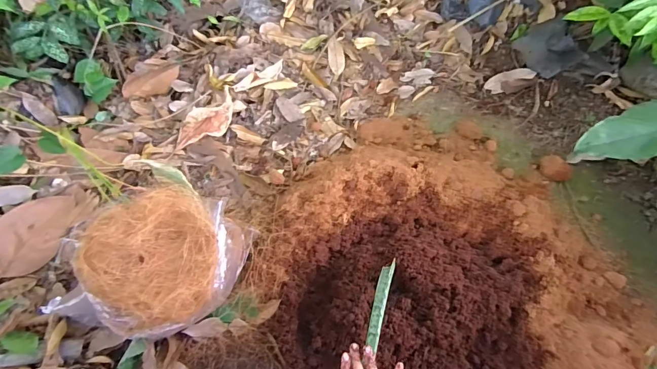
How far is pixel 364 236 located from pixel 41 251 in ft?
2.32

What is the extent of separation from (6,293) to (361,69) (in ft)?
3.22

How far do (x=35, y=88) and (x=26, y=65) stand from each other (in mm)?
56

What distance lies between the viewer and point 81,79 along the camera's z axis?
3.141 feet

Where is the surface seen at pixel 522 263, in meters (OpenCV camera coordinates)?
(0.381, 0.155, 0.777)

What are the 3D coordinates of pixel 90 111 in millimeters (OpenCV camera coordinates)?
(-605, -185, 1007)

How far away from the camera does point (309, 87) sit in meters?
1.09

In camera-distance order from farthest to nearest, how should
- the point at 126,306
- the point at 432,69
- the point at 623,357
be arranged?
the point at 432,69, the point at 623,357, the point at 126,306

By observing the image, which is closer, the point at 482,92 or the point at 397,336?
the point at 397,336

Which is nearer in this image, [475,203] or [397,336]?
[397,336]

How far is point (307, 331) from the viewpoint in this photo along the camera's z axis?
76.9 centimetres

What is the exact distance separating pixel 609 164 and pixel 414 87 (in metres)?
0.50

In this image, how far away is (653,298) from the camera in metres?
0.79

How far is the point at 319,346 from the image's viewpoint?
0.75m

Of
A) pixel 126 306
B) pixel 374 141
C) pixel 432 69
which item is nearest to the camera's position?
pixel 126 306

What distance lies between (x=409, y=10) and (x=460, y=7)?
0.15 meters

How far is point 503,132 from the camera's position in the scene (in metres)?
1.00

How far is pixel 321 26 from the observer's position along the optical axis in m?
1.15

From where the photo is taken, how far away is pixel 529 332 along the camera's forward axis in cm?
72.3

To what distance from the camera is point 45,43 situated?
0.79 m

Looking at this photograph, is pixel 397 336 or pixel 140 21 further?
pixel 140 21

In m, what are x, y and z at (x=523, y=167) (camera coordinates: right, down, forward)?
(0.468, -0.041, 0.948)

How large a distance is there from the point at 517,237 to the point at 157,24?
1.08 metres
